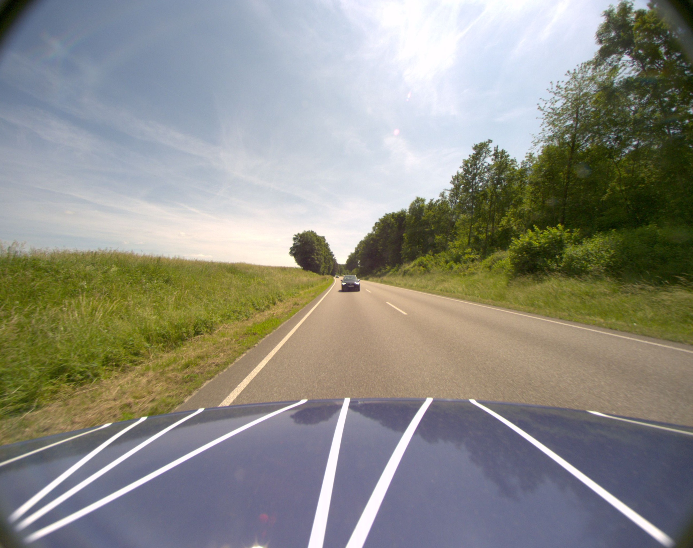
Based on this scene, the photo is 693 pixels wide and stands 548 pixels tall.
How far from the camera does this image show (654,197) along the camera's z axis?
14816 mm

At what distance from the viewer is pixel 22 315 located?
545 cm

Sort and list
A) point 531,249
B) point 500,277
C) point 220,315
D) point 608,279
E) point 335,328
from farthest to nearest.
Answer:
1. point 500,277
2. point 531,249
3. point 608,279
4. point 220,315
5. point 335,328

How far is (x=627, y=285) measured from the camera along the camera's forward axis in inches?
388

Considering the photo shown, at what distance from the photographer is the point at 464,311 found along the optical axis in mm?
10500

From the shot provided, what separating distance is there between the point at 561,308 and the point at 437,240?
50.6 meters

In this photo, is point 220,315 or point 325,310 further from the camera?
point 325,310

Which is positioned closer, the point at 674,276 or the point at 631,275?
the point at 674,276

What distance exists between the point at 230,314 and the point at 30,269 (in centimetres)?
580

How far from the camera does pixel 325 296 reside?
18.8 metres

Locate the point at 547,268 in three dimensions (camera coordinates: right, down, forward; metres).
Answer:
(11.72, -0.50, 14.31)

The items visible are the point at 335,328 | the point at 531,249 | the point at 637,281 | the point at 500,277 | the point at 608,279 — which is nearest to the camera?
the point at 335,328

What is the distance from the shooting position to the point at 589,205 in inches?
747

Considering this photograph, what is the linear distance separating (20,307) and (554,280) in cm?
2050

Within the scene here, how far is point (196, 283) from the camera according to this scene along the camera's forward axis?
45.5ft

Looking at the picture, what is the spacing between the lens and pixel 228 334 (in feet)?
25.0

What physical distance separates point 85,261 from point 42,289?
3388mm

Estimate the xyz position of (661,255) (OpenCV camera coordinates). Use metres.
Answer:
(12.68, -0.86, 9.86)

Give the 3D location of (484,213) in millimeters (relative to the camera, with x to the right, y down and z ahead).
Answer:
(18497, -8492, 32877)

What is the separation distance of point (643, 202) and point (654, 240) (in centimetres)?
728

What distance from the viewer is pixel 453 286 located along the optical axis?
21144 mm

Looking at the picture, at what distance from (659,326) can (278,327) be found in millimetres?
10951

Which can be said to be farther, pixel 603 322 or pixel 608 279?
pixel 608 279
